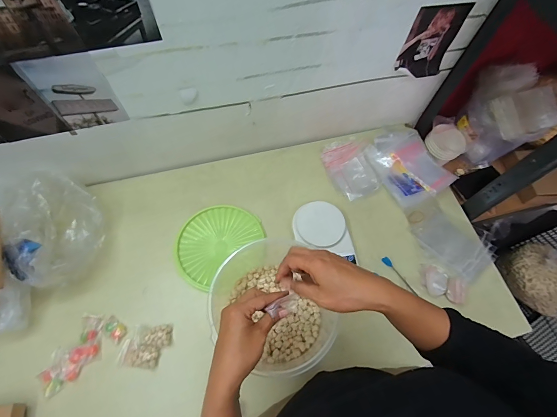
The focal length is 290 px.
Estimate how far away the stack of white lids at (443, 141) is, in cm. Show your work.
Endpoints: (429, 152), (461, 131)
Physical size ≈ 11.0 cm
Size in pixels = √((461 - 429)² + (152 - 131)²) = 38 px
Depth = focal length · physical size / size in pixels = 290 · 11.0 / 38 = 83.9 cm
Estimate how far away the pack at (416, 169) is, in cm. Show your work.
Endpoints: (381, 134), (432, 195)
Physical size ≈ 21.0 cm
Size in pixels = √((432 - 381)² + (195 - 134)²) = 80 px
Depth = focal length · physical size / size in pixels = 290 · 21.0 / 80 = 76.1 cm
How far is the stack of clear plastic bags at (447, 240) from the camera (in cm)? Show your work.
Endpoints: (403, 209), (476, 278)
Physical size ≈ 24.6 cm
Size in pixels = √((476 - 403)² + (278 - 209)²) = 100 px
Depth = focal length · physical size / size in pixels = 290 · 24.6 / 100 = 71.3 cm
